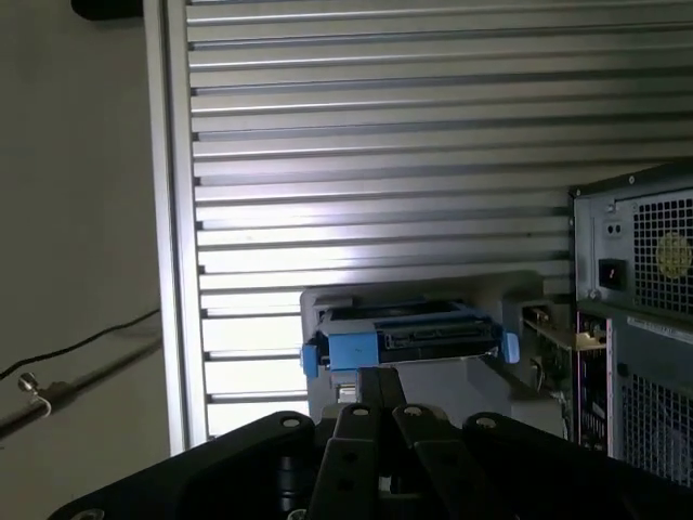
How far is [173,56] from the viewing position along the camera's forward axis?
380 millimetres

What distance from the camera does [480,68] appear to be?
1.235 feet

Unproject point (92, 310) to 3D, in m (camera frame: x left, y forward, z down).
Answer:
(0.718, 1.197, 0.128)

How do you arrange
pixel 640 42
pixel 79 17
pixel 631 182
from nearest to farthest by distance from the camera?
pixel 631 182
pixel 640 42
pixel 79 17

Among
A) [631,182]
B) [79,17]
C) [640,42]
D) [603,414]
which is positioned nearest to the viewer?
[631,182]

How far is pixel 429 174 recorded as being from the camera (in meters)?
0.38

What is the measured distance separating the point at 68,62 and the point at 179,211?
1.12 metres

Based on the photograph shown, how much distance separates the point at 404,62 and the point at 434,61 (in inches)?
1.06

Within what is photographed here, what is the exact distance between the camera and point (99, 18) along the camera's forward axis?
1166mm

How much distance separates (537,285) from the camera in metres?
0.38

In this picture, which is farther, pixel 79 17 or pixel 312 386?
pixel 79 17

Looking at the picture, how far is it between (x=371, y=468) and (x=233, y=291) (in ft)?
1.05

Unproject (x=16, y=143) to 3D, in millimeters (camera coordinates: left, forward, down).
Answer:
(923, 1182, -339)

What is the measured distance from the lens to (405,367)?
0.38 m

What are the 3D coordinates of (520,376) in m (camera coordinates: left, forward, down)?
(-0.151, 0.371, 0.097)

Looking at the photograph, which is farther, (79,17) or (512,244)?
(79,17)

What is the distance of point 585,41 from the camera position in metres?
0.37

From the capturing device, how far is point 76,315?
1197mm

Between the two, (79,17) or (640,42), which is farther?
(79,17)

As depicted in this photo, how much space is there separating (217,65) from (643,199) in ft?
1.19

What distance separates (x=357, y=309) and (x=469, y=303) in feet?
0.34

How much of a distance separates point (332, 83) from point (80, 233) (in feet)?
3.59

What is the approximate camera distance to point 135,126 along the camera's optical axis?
117.6 cm
